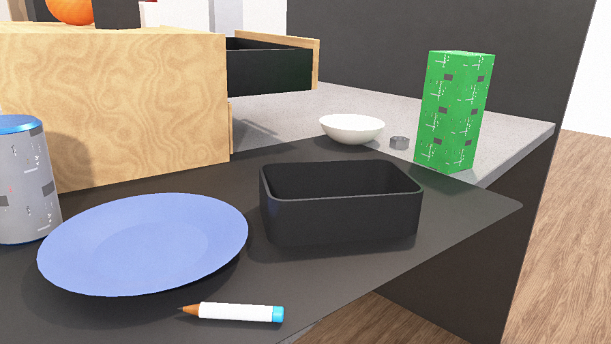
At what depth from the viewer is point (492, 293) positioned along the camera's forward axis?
122.8 centimetres

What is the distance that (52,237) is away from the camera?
39.1 cm

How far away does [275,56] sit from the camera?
66.2 centimetres

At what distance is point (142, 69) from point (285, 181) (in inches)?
9.55

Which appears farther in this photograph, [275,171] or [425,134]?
[425,134]

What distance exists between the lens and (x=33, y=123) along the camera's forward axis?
15.42 inches

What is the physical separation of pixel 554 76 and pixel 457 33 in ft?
0.89

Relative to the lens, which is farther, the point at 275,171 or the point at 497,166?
the point at 497,166

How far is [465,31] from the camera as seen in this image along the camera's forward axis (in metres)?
1.09

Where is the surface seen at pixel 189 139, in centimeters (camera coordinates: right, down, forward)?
(-17.4, -4.9, 60.7)

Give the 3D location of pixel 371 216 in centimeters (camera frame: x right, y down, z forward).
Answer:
(7.1, 4.8, 43.7)

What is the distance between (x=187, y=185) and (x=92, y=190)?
122 millimetres

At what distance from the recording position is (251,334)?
0.31m

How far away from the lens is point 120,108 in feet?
1.76

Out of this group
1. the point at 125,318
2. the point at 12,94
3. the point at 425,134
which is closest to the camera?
the point at 125,318

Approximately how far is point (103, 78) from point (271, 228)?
11.70 inches

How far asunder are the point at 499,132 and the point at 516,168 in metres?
0.25

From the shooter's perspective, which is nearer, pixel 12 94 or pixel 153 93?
pixel 12 94

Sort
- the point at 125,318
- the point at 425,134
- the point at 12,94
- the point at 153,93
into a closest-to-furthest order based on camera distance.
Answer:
the point at 125,318 → the point at 12,94 → the point at 153,93 → the point at 425,134

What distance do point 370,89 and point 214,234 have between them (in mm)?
1014

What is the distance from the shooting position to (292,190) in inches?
20.73

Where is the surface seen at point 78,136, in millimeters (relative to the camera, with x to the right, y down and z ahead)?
(-291, -46, 517)

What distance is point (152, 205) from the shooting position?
0.47 metres
